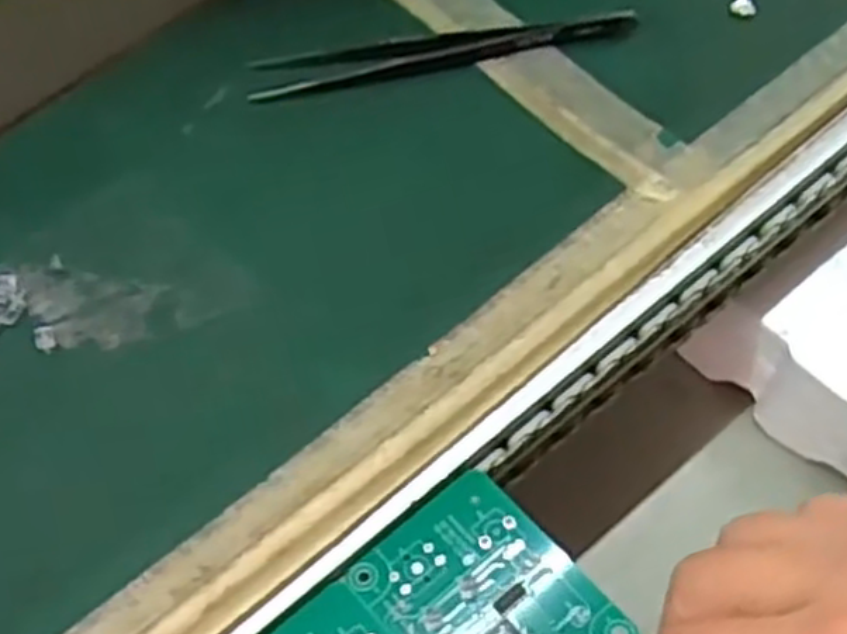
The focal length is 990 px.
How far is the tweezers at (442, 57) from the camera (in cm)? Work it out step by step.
Opposite edges: (251, 92), (638, 19)
Actual size across the line of sight ≈ 13.8 cm
Size in pixels = √((638 − 251)² + (92 − 19)²) = 394 px
Distance = focal length × actual size ÷ size in pixels = 990 × 13.8 ÷ 394 = 34.7 cm
